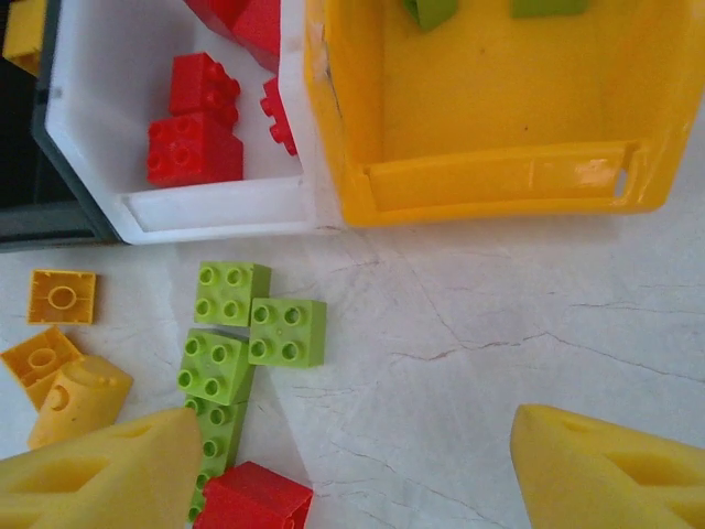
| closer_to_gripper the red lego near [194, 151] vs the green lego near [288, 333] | The green lego |
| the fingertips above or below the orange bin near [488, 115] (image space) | Below |
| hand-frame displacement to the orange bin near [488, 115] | 0.064 m right / 0.047 m up / 0.147 m forward |
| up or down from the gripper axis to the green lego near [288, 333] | Down |
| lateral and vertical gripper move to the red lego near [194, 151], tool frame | 0.075 m left / 0.031 m up |
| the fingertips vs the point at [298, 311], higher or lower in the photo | Lower |
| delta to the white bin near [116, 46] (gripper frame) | 0.115 m left / 0.076 m up / 0.167 m forward |
